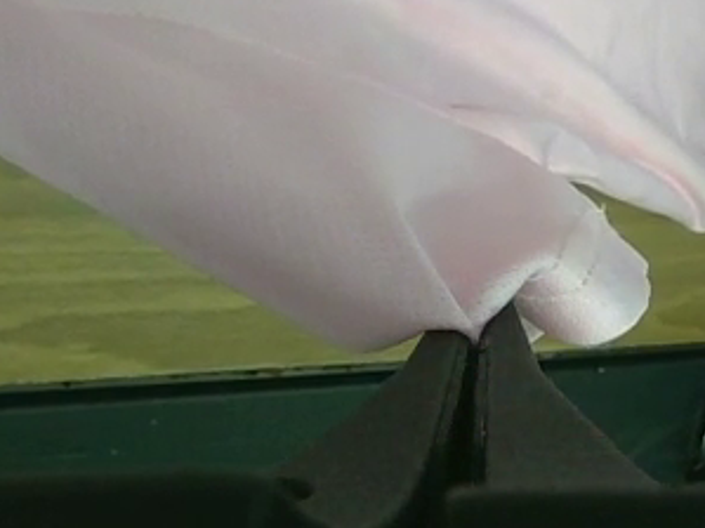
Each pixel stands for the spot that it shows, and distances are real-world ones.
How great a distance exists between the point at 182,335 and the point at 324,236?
7.33 inches

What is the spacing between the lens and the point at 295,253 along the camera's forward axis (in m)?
0.151

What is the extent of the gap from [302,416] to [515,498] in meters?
0.335

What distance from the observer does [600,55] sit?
342mm

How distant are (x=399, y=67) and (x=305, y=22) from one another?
3.5 cm

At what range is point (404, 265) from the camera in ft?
0.471

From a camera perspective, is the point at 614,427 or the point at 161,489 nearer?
the point at 161,489

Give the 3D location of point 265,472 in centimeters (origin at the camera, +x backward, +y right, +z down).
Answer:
(-36.7, -3.1, 7.9)

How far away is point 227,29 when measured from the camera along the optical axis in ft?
0.868

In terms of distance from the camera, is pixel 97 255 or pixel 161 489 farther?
pixel 97 255

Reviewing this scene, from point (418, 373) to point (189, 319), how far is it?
8.74 inches

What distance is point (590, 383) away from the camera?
44.2cm

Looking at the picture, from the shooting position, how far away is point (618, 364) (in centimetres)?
44.8

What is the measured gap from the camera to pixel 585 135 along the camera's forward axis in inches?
13.53

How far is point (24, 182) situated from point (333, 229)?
0.160 meters

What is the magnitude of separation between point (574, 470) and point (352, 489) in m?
0.019

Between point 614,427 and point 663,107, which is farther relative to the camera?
point 614,427

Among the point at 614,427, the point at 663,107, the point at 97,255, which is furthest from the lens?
the point at 614,427

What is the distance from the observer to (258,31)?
272mm

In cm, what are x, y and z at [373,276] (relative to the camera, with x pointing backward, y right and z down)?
(-14.5, 0.4, 0.2)

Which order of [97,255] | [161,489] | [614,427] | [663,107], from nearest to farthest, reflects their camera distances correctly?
[161,489] < [97,255] < [663,107] < [614,427]

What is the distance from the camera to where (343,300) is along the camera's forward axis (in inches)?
5.81

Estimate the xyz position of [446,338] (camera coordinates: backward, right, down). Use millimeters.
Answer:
(-125, 13, 10)
